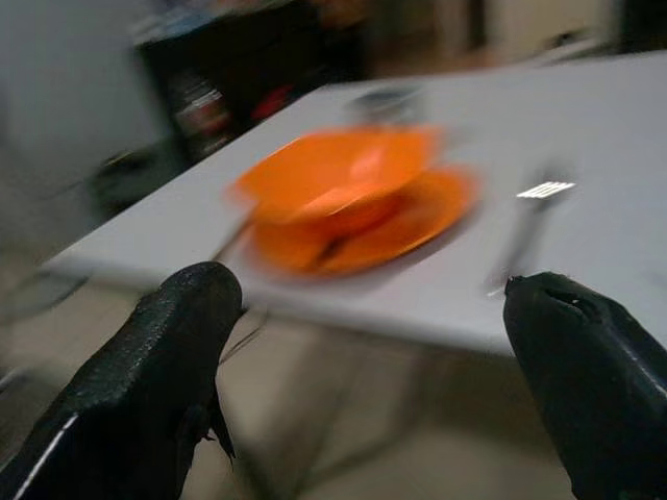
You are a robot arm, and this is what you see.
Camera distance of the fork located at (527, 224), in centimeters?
Looks like 38.5 cm.
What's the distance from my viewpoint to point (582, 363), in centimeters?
Its depth is about 7.3 cm.
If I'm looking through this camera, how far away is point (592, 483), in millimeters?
70 mm, roughly.
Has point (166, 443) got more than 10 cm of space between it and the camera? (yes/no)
No
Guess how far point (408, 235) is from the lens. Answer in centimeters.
About 39.0 cm.
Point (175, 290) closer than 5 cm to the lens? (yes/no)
No
